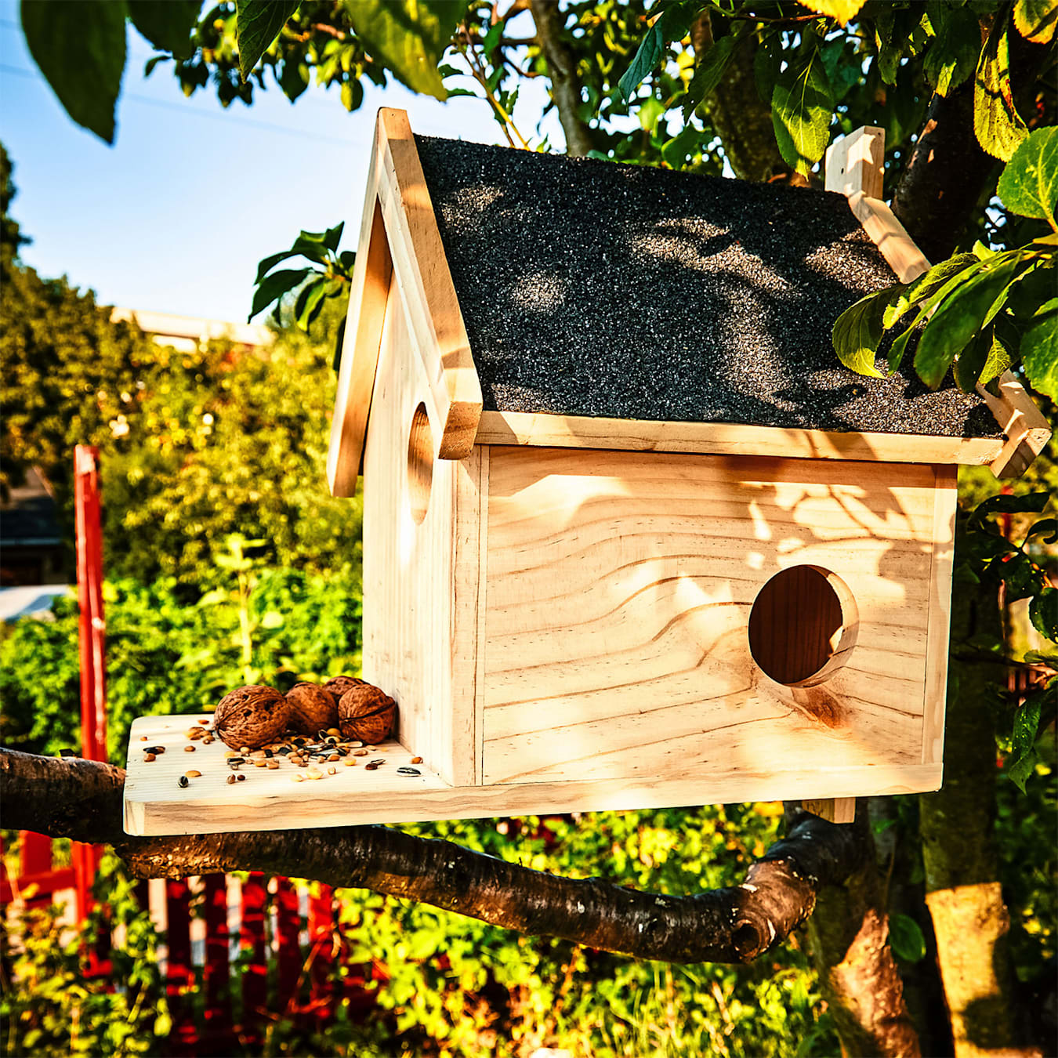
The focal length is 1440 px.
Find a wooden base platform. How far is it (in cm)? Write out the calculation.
Location: (429, 791)
Opposite edges: (125, 791), (937, 785)
Apparent size = √((937 − 125)² + (791 − 785)²) = 812 px
Physical size ≈ 35.1 cm
Distance from the camera = focal length × physical size / apparent size = 1440 × 35.1 / 812 = 62.2 cm
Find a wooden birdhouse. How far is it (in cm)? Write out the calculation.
Location: (637, 491)
Opposite edges: (574, 161), (701, 802)
Apparent size = √((701 − 574)² + (802 − 161)²) = 653 px
Physical size ≈ 29.8 cm
Distance from the camera = focal length × physical size / apparent size = 1440 × 29.8 / 653 = 65.7 cm
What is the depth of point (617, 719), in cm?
64.1
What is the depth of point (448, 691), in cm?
62.1
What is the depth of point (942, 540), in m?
0.685
